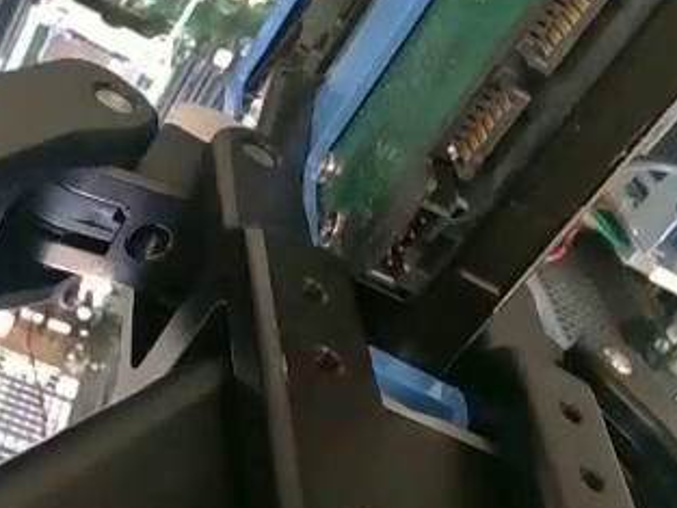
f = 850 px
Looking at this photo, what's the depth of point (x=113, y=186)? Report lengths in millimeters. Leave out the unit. 101
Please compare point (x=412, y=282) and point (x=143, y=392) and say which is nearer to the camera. point (x=143, y=392)
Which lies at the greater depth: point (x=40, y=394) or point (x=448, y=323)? point (x=40, y=394)
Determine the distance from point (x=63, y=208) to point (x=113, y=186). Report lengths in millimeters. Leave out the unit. 6
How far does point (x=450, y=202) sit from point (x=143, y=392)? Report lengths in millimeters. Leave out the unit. 43
